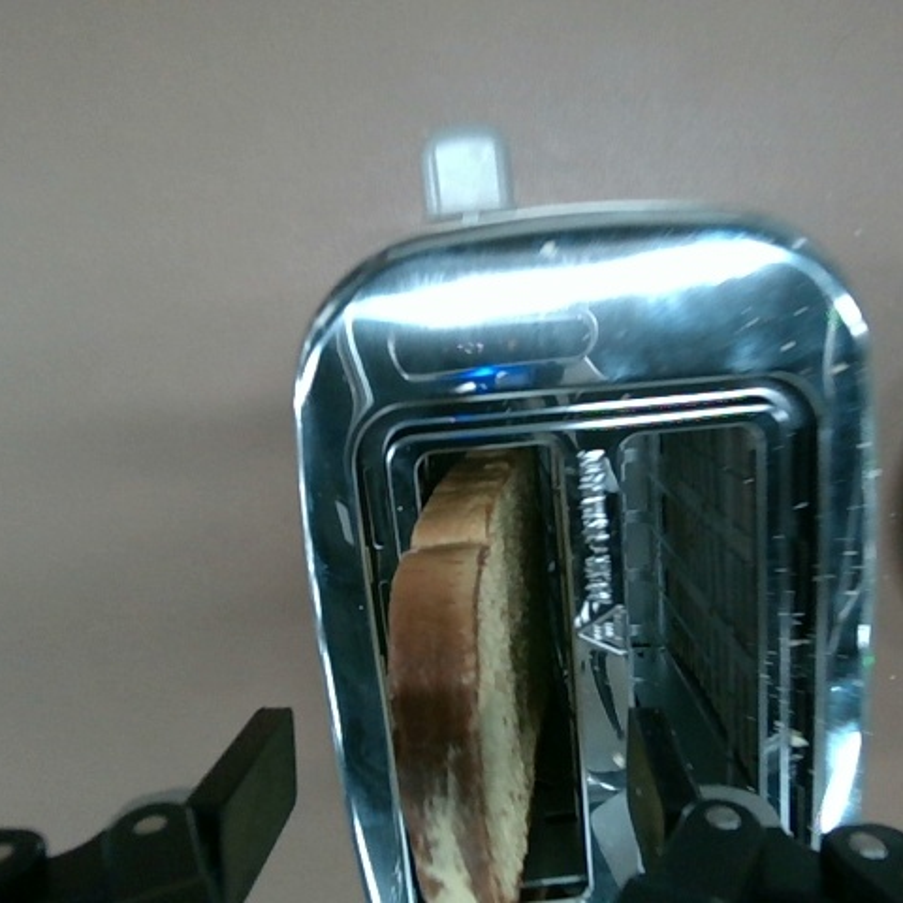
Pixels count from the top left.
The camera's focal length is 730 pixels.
need to line the fingers up with the toaster, which way, left or right?
[A] left
[B] right
Answer:
[B]
In the gripper's camera frame: up or down to point at the slice?
[A] down
[B] up
Answer:
[B]
Forward gap along the tool axis between gripper tips and the toaster, in centimeters?
Answer:
1.9 cm
What lateral offset separates the slice from the gripper's fingertips, in centimeters?
Answer:
right 0.3 cm
on the wrist cam picture how far up or down is the toaster from where the fingers aim
[A] down 8.7 cm
[B] up 8.7 cm
Answer:
[B]
